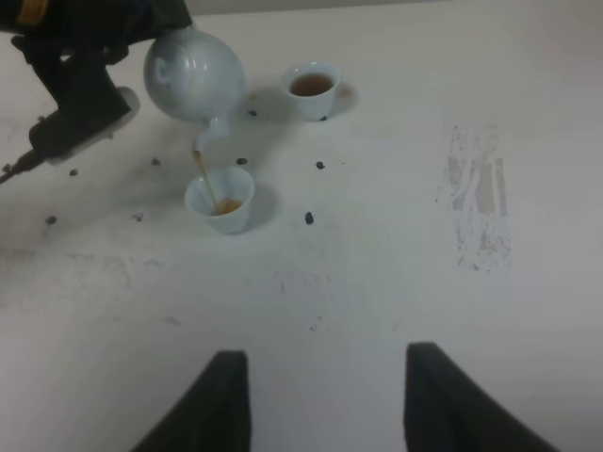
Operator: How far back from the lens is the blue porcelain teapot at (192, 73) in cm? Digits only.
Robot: 39.9
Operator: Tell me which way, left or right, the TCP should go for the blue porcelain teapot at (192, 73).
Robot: left
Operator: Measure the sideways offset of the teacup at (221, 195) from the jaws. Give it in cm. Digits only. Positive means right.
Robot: -7.1
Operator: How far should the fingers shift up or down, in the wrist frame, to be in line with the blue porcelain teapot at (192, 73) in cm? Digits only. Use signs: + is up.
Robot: 2.2
